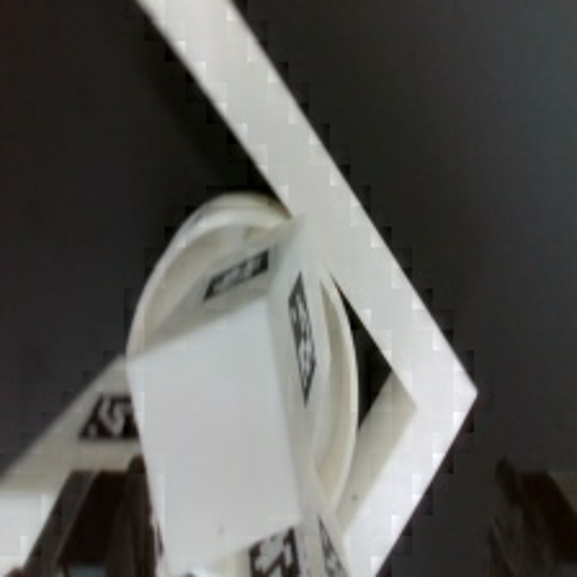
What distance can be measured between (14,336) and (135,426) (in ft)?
0.324

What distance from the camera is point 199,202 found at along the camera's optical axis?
7.39 inches

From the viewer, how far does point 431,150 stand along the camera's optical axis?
19.2cm

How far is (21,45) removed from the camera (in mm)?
172

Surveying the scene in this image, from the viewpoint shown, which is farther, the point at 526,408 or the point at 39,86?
the point at 526,408

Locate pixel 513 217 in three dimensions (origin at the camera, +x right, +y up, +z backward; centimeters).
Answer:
(10.8, 1.8, -20.0)

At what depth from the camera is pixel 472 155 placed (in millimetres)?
194

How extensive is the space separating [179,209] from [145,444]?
0.323 feet

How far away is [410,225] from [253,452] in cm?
12.4

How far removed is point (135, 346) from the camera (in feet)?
0.539

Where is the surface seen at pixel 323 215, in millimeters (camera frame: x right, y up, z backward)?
(12, 15, -162)

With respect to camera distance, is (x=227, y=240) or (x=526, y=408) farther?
(x=526, y=408)

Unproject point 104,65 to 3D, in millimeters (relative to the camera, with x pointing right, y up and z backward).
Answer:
(-81, 53, -176)

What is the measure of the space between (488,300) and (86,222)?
19.4 centimetres

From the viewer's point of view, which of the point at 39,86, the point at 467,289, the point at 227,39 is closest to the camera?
the point at 227,39

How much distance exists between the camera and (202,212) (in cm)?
17.4

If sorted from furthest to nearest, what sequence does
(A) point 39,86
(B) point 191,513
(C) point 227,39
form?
(A) point 39,86
(C) point 227,39
(B) point 191,513

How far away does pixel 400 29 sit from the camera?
183mm

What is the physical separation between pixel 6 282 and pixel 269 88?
134 mm

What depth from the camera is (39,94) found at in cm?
17.6

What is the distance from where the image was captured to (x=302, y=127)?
15.6cm

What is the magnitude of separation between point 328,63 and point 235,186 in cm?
5.2

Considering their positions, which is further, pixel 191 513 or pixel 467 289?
pixel 467 289
